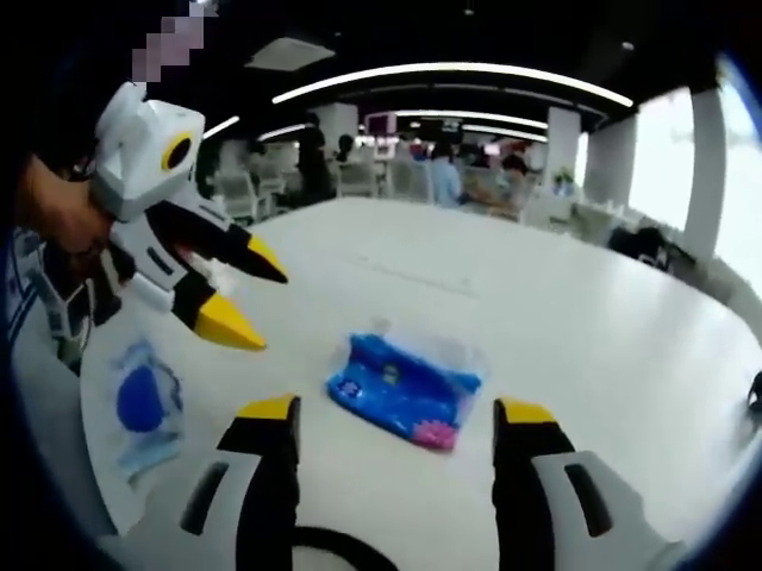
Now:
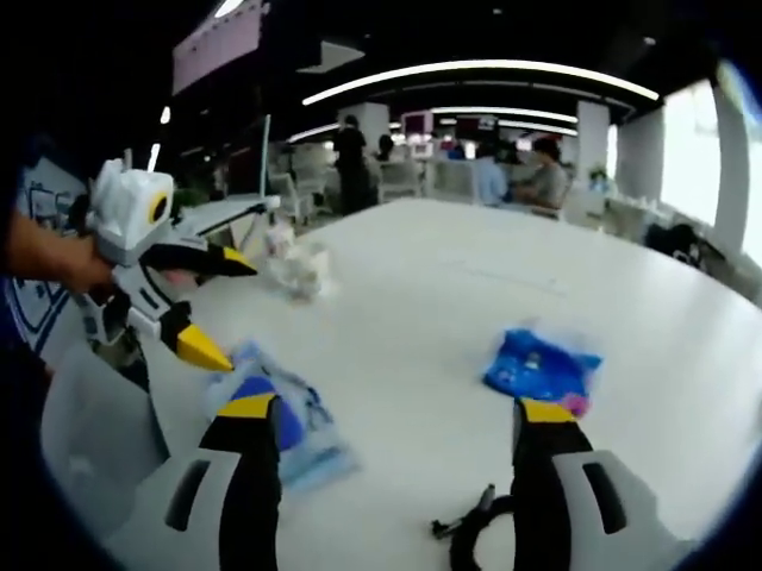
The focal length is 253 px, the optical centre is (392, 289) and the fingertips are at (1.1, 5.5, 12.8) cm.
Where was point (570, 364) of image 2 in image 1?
[438, 383]
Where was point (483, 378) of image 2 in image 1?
[327, 389]
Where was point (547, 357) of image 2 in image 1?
[406, 372]
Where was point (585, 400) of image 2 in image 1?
[454, 432]
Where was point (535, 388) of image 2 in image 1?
[389, 408]
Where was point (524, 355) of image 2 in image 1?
[378, 366]
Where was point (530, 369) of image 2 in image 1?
[387, 384]
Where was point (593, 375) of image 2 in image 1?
[469, 399]
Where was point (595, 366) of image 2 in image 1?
[473, 389]
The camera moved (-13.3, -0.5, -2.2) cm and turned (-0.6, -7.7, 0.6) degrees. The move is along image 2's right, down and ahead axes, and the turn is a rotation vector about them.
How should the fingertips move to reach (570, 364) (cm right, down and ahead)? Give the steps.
Match in image 1: (438, 383)
Lens distortion: too large to triangulate
Depth ≈ 22.8 cm
Right of the camera ≈ 20.4 cm
Down from the camera ≈ 8.6 cm
Offset = (right, down, depth) − fingertips = (20.4, 8.6, 22.8) − (1.1, 5.5, 12.8) = (19.3, 3.1, 10.0) cm
Between the fingers? no
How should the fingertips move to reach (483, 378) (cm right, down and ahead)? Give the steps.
Match in image 1: (327, 389)
Lens distortion: too large to triangulate
Depth ≈ 26.2 cm
Right of the camera ≈ 10.3 cm
Down from the camera ≈ 10.2 cm
Offset = (right, down, depth) − fingertips = (10.3, 10.2, 26.2) − (1.1, 5.5, 12.8) = (9.2, 4.7, 13.4) cm
Between the fingers? no
